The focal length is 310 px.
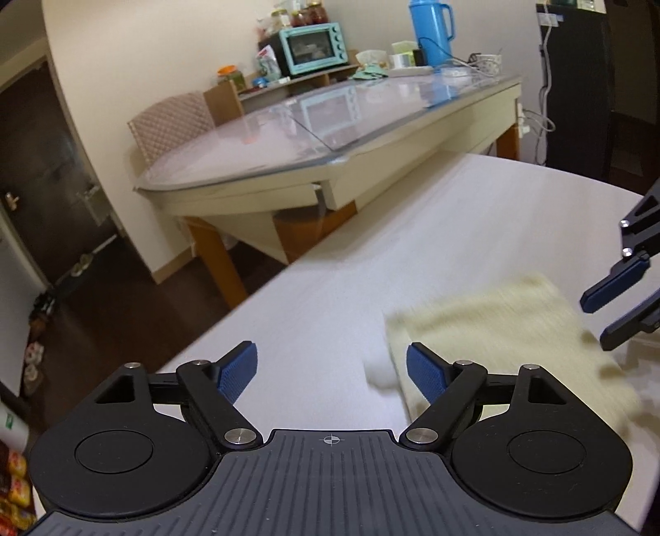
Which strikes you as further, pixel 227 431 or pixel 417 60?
pixel 417 60

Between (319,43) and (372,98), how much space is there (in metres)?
1.29

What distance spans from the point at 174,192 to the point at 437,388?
1.403 feet

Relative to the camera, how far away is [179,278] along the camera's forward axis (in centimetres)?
161.4

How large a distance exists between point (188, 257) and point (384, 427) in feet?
5.82

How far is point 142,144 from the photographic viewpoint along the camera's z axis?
118.8 centimetres

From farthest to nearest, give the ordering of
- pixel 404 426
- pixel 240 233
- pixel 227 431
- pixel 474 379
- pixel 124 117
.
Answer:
pixel 124 117
pixel 240 233
pixel 404 426
pixel 474 379
pixel 227 431

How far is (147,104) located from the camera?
1.21 meters

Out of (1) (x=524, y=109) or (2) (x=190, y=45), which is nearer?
(1) (x=524, y=109)

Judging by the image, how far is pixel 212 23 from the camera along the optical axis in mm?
1226

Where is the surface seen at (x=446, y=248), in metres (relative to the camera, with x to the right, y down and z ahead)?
(0.114, -0.023, 0.290)

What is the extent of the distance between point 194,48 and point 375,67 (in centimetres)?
105.4

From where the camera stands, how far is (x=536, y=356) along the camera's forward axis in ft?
0.54

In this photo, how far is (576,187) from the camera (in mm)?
314

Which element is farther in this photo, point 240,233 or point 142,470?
point 240,233

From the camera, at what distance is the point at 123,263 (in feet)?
6.56

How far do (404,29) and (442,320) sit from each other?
1669 mm

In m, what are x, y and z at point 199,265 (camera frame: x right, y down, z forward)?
(-0.753, -0.034, 1.657)

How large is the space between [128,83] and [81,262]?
191.0 centimetres

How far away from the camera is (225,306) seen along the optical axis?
4.393 ft

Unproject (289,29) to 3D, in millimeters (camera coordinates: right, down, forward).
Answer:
(-230, -1323, 1289)

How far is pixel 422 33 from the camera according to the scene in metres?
0.80

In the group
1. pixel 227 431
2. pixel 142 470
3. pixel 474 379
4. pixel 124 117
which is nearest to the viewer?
pixel 142 470
